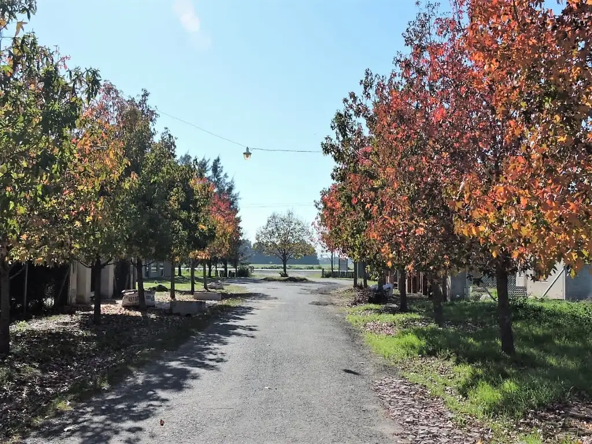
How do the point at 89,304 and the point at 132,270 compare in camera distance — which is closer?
the point at 89,304

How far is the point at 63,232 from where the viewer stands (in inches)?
336

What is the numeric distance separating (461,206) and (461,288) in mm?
16306

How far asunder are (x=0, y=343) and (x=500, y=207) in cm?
884

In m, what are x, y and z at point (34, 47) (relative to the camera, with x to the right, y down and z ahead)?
(-3.23, -2.16, 6.09)

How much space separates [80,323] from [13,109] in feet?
29.5

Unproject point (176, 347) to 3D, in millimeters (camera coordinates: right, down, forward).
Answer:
(-2485, 2604, 10219)

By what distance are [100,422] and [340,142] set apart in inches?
473

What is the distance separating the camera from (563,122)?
4.21 m

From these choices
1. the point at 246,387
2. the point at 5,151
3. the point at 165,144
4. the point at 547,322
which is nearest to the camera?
the point at 5,151

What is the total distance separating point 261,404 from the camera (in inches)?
240

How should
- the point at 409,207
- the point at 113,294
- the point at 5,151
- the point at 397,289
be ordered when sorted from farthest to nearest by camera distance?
the point at 397,289
the point at 113,294
the point at 409,207
the point at 5,151

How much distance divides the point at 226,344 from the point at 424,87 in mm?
6795

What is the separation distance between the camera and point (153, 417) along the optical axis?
5602mm

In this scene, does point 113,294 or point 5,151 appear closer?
point 5,151

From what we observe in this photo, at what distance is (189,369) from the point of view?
321 inches

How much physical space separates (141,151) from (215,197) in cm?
2166

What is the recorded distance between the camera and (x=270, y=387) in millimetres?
6957

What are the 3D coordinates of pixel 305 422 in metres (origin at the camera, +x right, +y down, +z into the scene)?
(0.10, 2.21, 5.43)

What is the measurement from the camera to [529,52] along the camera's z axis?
439cm

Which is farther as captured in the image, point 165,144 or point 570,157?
point 165,144

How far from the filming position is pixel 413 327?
496 inches

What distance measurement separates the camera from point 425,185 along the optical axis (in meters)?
8.16
